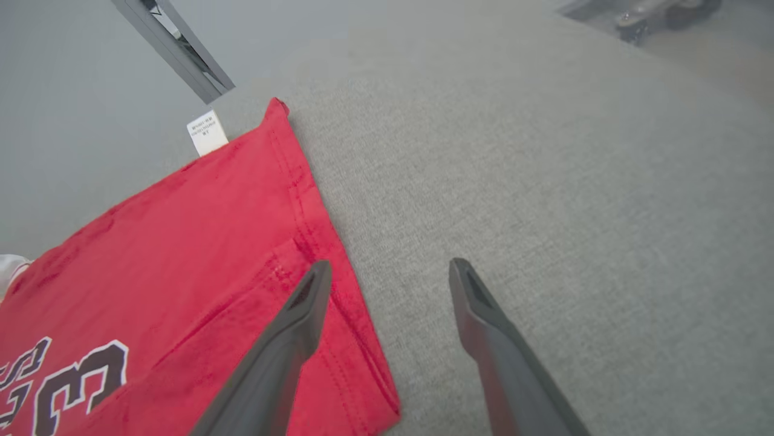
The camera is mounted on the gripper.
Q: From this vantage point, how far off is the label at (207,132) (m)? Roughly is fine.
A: Approximately 0.23 meters.
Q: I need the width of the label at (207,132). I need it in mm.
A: About 27 millimeters, judging by the image.
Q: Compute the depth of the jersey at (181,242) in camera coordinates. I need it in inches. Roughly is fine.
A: Depth: 8 inches.
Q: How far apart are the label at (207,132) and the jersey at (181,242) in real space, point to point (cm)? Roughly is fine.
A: Roughly 9 centimeters in a straight line.
